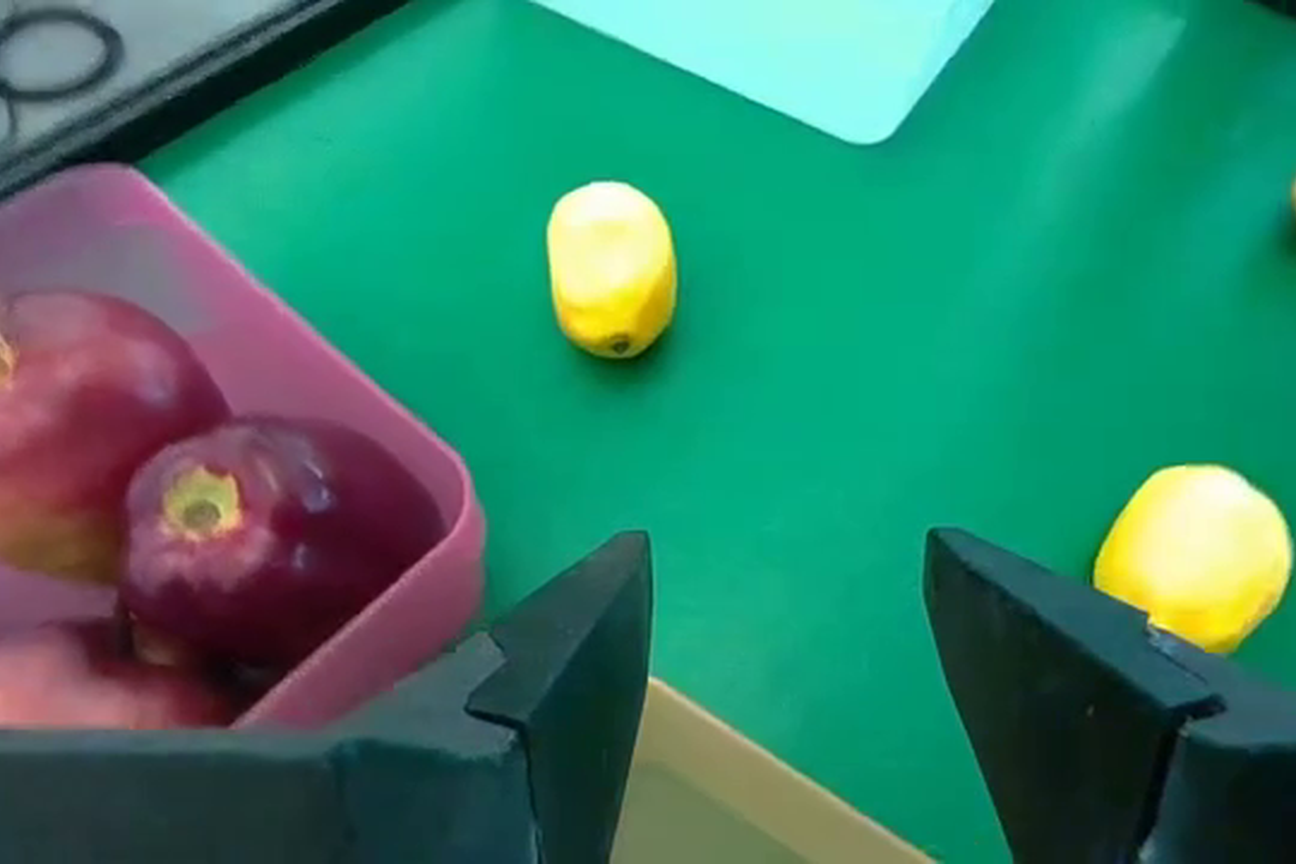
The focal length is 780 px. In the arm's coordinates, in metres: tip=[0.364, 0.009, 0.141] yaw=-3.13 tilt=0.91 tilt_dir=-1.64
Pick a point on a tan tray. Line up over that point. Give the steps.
Tan tray: at (723, 807)
Where the gripper would land: (716, 717)
Error right in the picture ≈ 0.008 m
Error up in the picture ≈ -0.014 m
Picture right, in the arm's axes = (cos(yaw), sin(yaw)) = (cos(-3.13), sin(-3.13)) = (-1.000, -0.012)
Picture up, in the arm's axes = (-sin(yaw), cos(yaw)) = (0.012, -1.000)
Move = error right × picture right + error up × picture up = 0.008 × (-1.000, -0.012) + (-0.014) × (0.012, -1.000) = (-0.008, 0.014) m
New position = tip + move = (0.364, 0.009) + (-0.008, 0.014) = (0.356, 0.023) m
Length of the move = √((-0.008)² + 0.014²) = 0.016 m
Already lined up (within 0.02 m)? 0.016 < 0.02, so yes
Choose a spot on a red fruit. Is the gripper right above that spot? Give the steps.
Red fruit: at (73, 382)
Where the gripper would land: (716, 717)
Error right in the picture ≈ -0.164 m
Error up in the picture ≈ 0.072 m
Picture right, in the arm's axes = (cos(yaw), sin(yaw)) = (cos(-3.13), sin(-3.13)) = (-1.000, -0.012)
Picture up, in the arm's axes = (-sin(yaw), cos(yaw)) = (0.012, -1.000)
Move = error right × picture right + error up × picture up = -0.164 × (-1.000, -0.012) + 0.072 × (0.012, -1.000) = (0.165, -0.070) m
New position = tip + move = (0.364, 0.009) + (0.165, -0.070) = (0.529, -0.061) m
Length of the move = √(0.165² + (-0.070)²) = 0.179 m
Lined up (within 0.02 m)? 0.179 ≥ 0.02, so no
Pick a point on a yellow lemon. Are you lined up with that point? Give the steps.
Yellow lemon: at (1194, 562)
Where the gripper would land: (716, 717)
Error right in the picture ≈ 0.143 m
Error up in the picture ≈ 0.047 m
Picture right, in the arm's axes = (cos(yaw), sin(yaw)) = (cos(-3.13), sin(-3.13)) = (-1.000, -0.012)
Picture up, in the arm's axes = (-sin(yaw), cos(yaw)) = (0.012, -1.000)
Move = error right × picture right + error up × picture up = 0.143 × (-1.000, -0.012) + 0.047 × (0.012, -1.000) = (-0.142, -0.049) m
New position = tip + move = (0.364, 0.009) + (-0.142, -0.049) = (0.222, -0.040) m
Length of the move = √((-0.142)² + (-0.049)²) = 0.150 m
Lined up (within 0.02 m)? 0.150 ≥ 0.02, so no
